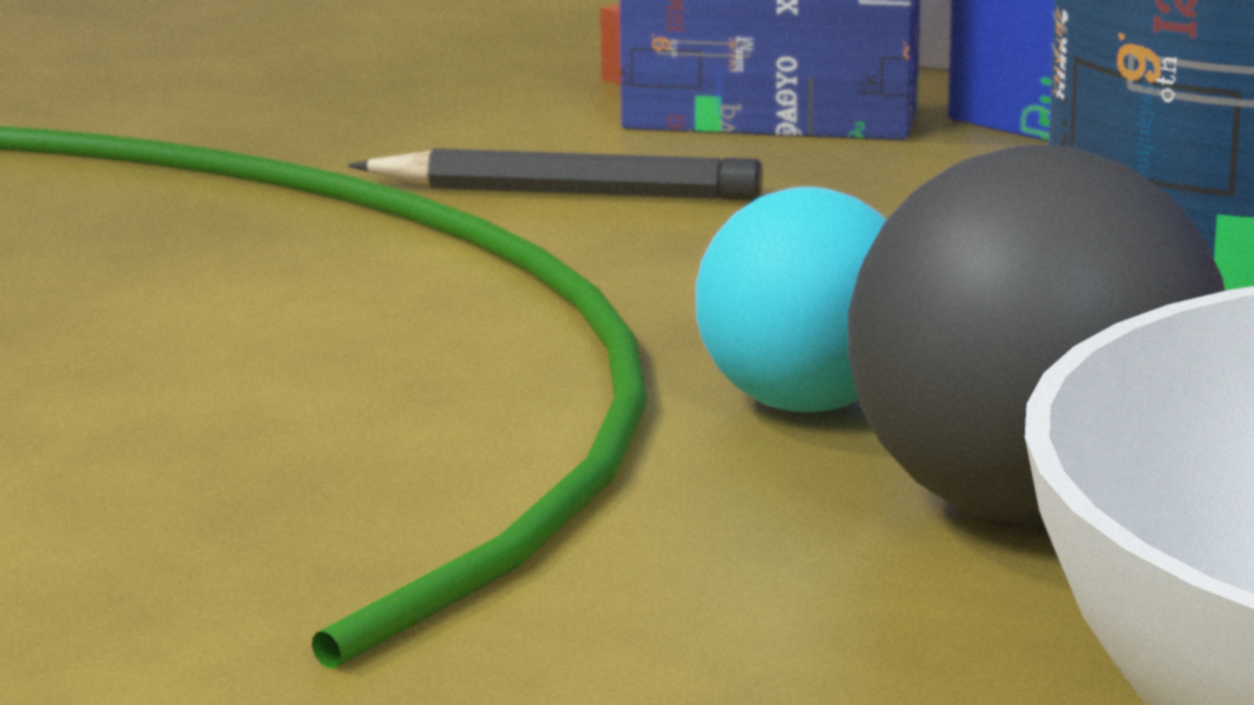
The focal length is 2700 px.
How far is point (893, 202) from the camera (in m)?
0.601
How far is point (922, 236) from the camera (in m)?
0.415
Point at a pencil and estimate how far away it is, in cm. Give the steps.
Pixel: (575, 173)
Opposite edges: (348, 166), (762, 179)
Apparent span = √((762 - 348)² + (179 - 166)²) = 414 px
True span ≈ 9.5 cm
Depth = focal length · true span / apparent span = 2700 · 9.5 / 414 = 62.0 cm
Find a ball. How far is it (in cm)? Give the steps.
Pixel: (786, 297)
Opposite edges: (767, 404), (800, 188)
Apparent span = √((800 - 767)² + (404 - 188)²) = 219 px
True span ≈ 3.8 cm
Depth = focal length · true span / apparent span = 2700 · 3.8 / 219 = 46.8 cm
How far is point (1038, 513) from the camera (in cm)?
41.9
